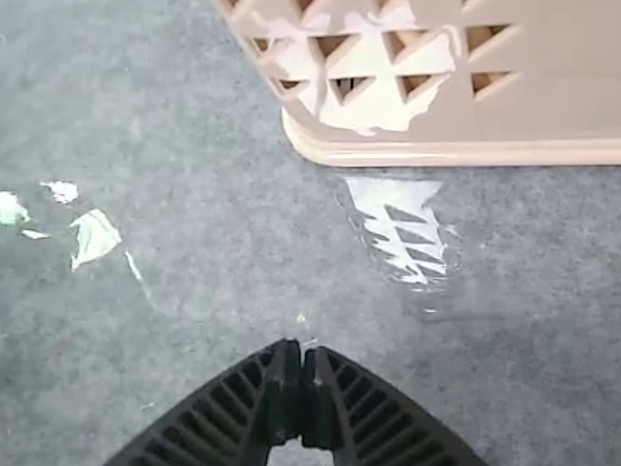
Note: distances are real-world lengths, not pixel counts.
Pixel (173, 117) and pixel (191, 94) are 0.4 inches apart.
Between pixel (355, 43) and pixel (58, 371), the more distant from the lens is pixel (58, 371).
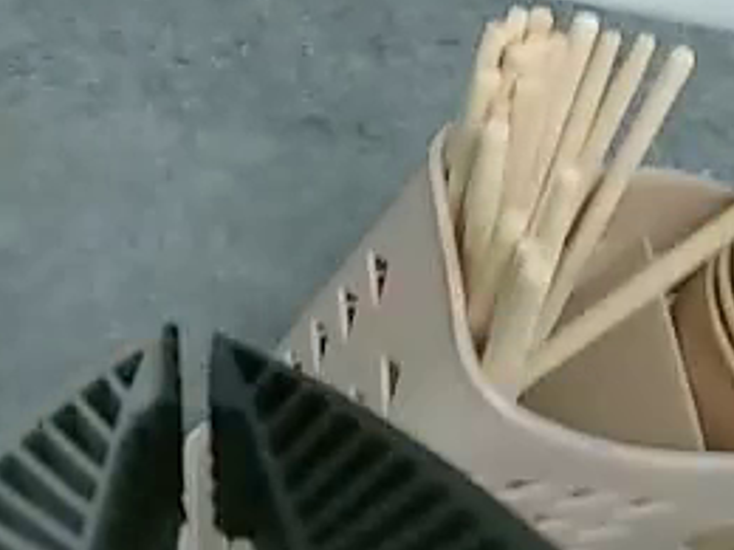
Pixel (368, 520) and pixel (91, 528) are 0.8 inches apart.
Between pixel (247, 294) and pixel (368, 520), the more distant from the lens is pixel (247, 294).
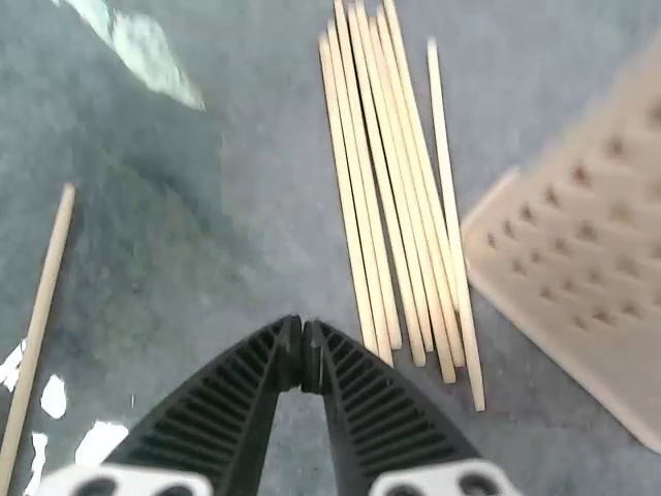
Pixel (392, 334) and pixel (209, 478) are 6.0 inches apart.
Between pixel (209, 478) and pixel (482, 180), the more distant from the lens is pixel (482, 180).
